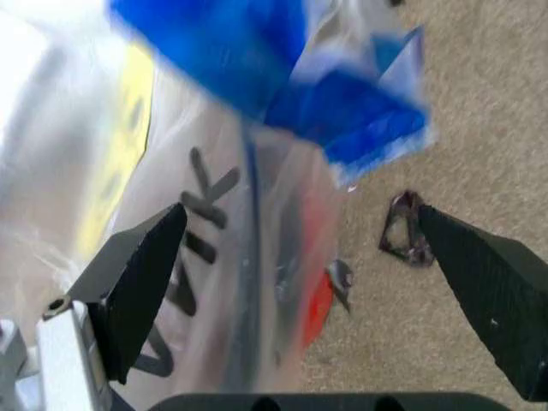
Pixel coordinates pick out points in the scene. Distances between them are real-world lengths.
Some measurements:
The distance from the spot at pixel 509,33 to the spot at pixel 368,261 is 23.6 cm.
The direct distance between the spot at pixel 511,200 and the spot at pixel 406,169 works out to 10.2 cm.
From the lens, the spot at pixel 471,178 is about 30.0 cm away.
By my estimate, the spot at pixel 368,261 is 33.1 cm from the camera.
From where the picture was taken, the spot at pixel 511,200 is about 28.2 cm away.
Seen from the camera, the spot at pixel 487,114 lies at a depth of 29.9 cm.
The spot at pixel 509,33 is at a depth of 29.3 cm.
